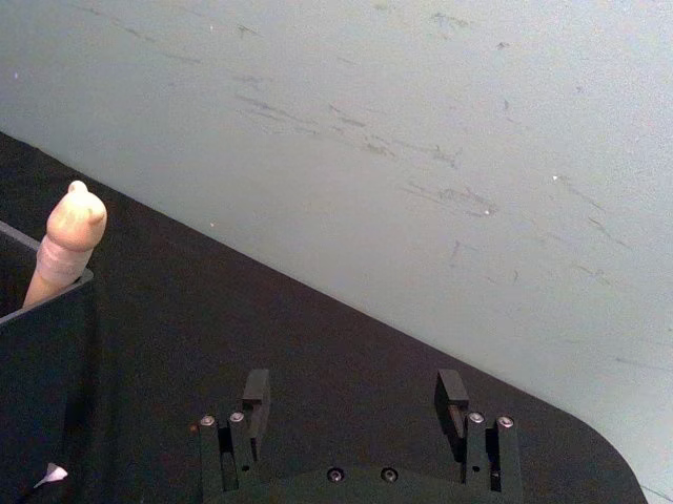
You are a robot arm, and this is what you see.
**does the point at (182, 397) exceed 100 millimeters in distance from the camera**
Yes.

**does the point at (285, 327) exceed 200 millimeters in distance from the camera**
Yes.

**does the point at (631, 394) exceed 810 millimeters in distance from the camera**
No.

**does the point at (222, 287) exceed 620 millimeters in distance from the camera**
No.

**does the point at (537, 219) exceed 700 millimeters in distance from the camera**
No.

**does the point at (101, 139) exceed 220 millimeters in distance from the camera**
Yes.

